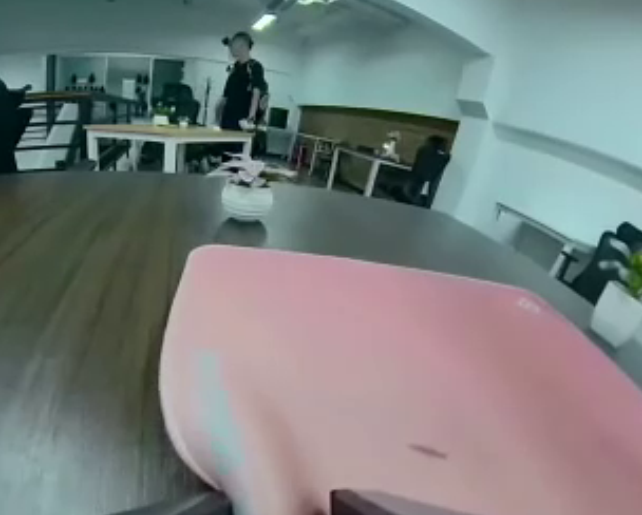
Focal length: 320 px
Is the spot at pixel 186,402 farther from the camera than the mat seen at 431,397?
Nope.
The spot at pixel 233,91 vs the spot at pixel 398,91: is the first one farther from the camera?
Nope.
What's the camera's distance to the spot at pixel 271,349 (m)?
0.14 metres.
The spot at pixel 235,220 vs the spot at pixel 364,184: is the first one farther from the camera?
Nope.
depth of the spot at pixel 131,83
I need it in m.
5.07 metres.
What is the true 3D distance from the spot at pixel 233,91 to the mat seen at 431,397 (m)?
3.33 metres.
